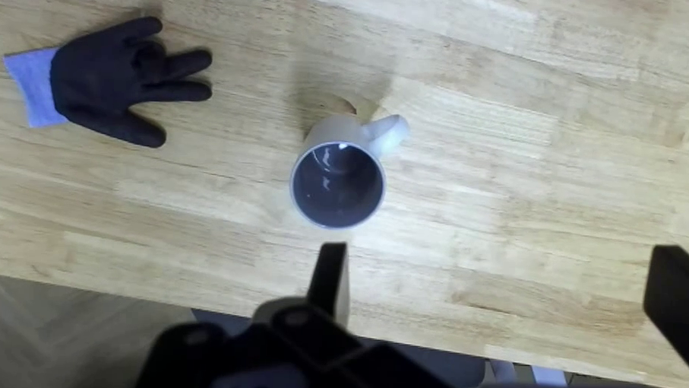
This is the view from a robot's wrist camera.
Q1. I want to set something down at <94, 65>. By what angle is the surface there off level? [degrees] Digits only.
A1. 3

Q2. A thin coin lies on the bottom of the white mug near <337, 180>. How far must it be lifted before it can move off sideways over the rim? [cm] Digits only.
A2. 12.1

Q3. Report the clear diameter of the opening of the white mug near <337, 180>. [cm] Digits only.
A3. 7.7

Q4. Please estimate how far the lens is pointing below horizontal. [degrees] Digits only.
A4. 69

